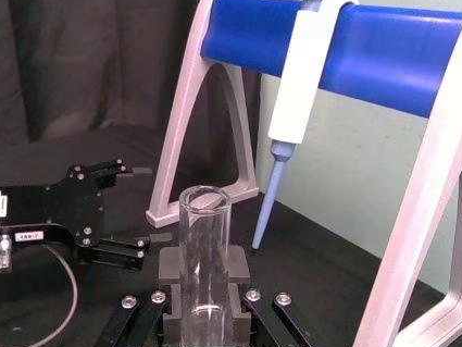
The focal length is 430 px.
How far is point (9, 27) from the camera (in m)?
0.67
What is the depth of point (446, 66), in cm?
26.8
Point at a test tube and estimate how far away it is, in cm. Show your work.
Location: (202, 294)
Endpoints: (181, 267), (226, 266)
Size in the image = sqrt((226 - 181)**2 + (267 - 266)**2) = 45 px
Real size ~ 1.5 cm
Distance from the camera = focal length * real size / size in the image = 430 * 1.5 / 45 = 14.3 cm
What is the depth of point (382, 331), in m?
0.29
